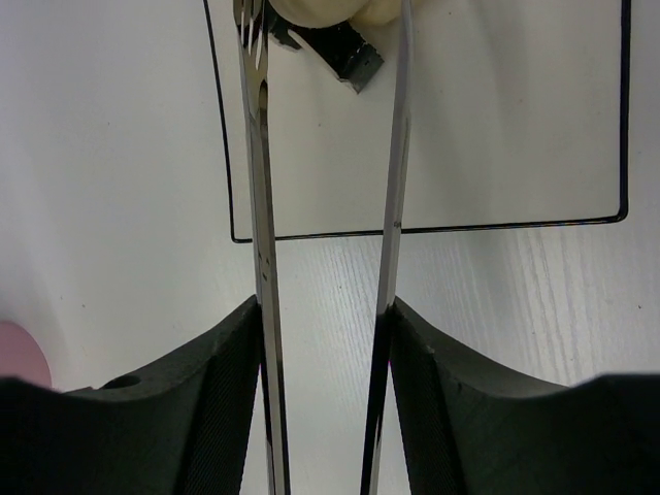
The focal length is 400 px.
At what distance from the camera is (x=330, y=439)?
292 millimetres

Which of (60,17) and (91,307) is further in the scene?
(91,307)

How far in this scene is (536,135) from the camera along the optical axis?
202mm

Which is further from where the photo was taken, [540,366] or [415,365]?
[540,366]

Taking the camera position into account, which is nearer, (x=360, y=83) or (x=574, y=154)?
(x=574, y=154)

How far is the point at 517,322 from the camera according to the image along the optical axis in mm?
228

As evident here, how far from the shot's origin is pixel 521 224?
0.216 meters

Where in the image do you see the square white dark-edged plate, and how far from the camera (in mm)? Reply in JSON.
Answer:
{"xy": [495, 124], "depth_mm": 208}

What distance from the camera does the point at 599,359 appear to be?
8.49 inches

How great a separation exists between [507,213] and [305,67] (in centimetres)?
14.3

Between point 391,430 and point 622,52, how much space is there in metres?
0.249

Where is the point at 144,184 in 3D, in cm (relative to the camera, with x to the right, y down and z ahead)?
(-14.2, -5.0, 31.1)

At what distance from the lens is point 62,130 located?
1.099ft

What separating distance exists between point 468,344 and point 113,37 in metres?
0.329

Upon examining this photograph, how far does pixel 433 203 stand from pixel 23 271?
399 mm

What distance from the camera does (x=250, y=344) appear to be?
117 mm

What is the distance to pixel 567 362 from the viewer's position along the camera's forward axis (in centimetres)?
22.2

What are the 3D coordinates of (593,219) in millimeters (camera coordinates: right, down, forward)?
(135, -15, 203)
